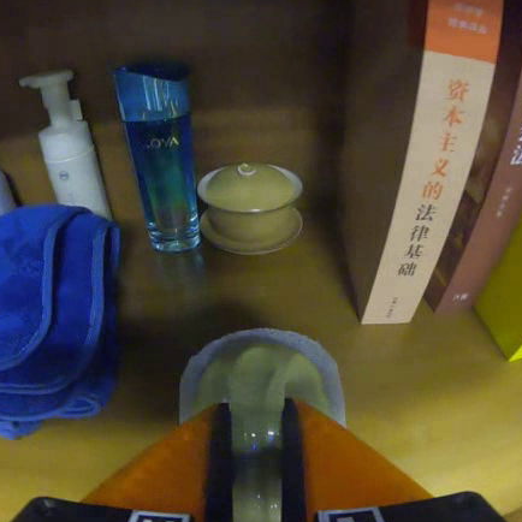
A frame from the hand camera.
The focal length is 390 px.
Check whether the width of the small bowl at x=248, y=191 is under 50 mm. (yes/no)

no

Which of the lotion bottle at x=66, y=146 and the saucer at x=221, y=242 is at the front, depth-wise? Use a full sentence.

Of the lotion bottle at x=66, y=146 and the saucer at x=221, y=242, nearest the camera position is the lotion bottle.

